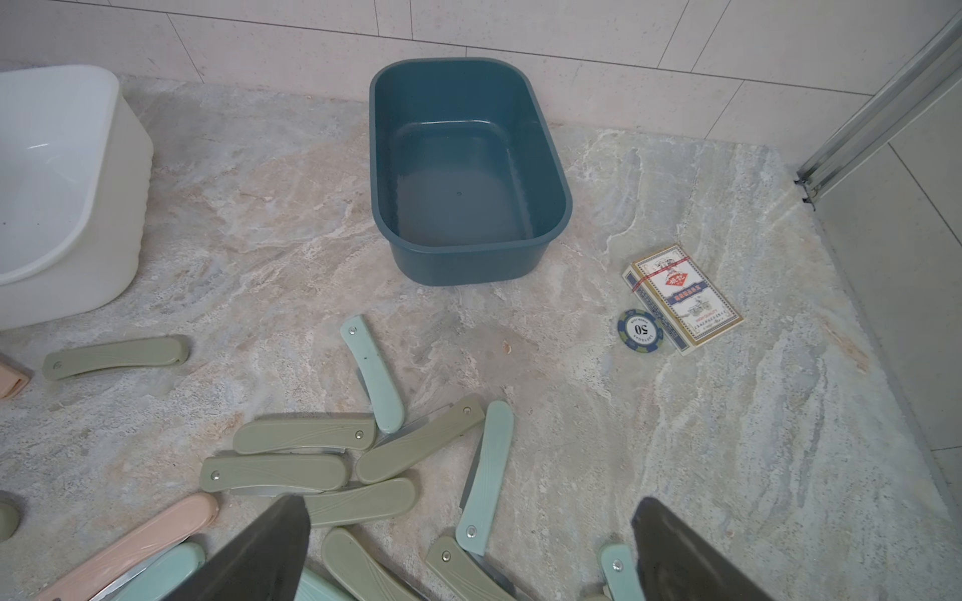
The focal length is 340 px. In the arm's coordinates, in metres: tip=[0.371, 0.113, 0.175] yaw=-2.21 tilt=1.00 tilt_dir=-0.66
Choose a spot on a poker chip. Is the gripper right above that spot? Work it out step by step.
Poker chip: at (639, 330)
Spot straight below the gripper: (461, 522)
Error right in the image ~ 0.158 m
Error up in the image ~ 0.141 m
Image right, in the arm's axes = (cos(yaw), sin(yaw)) = (cos(-2.21), sin(-2.21)) = (-0.597, -0.803)
Image up, in the arm's axes = (-sin(yaw), cos(yaw)) = (0.803, -0.597)
Move = error right * image right + error up * image up = 0.158 * (-0.597, -0.803) + 0.141 * (0.803, -0.597) = (0.019, -0.211) m
New position = tip + move = (0.371, 0.113) + (0.019, -0.211) = (0.390, -0.098) m
Distance to move = sqrt(0.019**2 + (-0.211)**2) = 0.212 m
Lined up (within 0.02 m)? 0.212 >= 0.02, so no
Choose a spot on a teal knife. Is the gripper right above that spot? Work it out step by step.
Teal knife: at (376, 378)
Spot straight below the gripper: (461, 522)
Error right in the image ~ -0.071 m
Error up in the image ~ 0.093 m
Image right, in the arm's axes = (cos(yaw), sin(yaw)) = (cos(-2.21), sin(-2.21)) = (-0.597, -0.803)
Image up, in the arm's axes = (-sin(yaw), cos(yaw)) = (0.803, -0.597)
Move = error right * image right + error up * image up = -0.071 * (-0.597, -0.803) + 0.093 * (0.803, -0.597) = (0.117, 0.001) m
New position = tip + move = (0.371, 0.113) + (0.117, 0.001) = (0.488, 0.114) m
Distance to move = sqrt(0.117**2 + 0.001**2) = 0.117 m
Lined up (within 0.02 m)? 0.117 >= 0.02, so no
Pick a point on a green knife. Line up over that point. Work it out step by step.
Green knife: at (248, 474)
Spot straight below the gripper: (461, 522)
Error right in the image ~ -0.151 m
Error up in the image ~ 0.026 m
Image right, in the arm's axes = (cos(yaw), sin(yaw)) = (cos(-2.21), sin(-2.21)) = (-0.597, -0.803)
Image up, in the arm's axes = (-sin(yaw), cos(yaw)) = (0.803, -0.597)
Move = error right * image right + error up * image up = -0.151 * (-0.597, -0.803) + 0.026 * (0.803, -0.597) = (0.111, 0.106) m
New position = tip + move = (0.371, 0.113) + (0.111, 0.106) = (0.482, 0.219) m
Distance to move = sqrt(0.111**2 + 0.106**2) = 0.153 m
Lined up before the move (within 0.02 m)? 0.153 >= 0.02, so no
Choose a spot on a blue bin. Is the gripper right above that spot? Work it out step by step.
Blue bin: at (469, 186)
Spot straight below the gripper: (461, 522)
Error right in the image ~ 0.003 m
Error up in the image ~ 0.300 m
Image right, in the arm's axes = (cos(yaw), sin(yaw)) = (cos(-2.21), sin(-2.21)) = (-0.597, -0.803)
Image up, in the arm's axes = (-sin(yaw), cos(yaw)) = (0.803, -0.597)
Move = error right * image right + error up * image up = 0.003 * (-0.597, -0.803) + 0.300 * (0.803, -0.597) = (0.239, -0.182) m
New position = tip + move = (0.371, 0.113) + (0.239, -0.182) = (0.610, -0.069) m
Distance to move = sqrt(0.239**2 + (-0.182)**2) = 0.300 m
Lined up (within 0.02 m)? 0.300 >= 0.02, so no
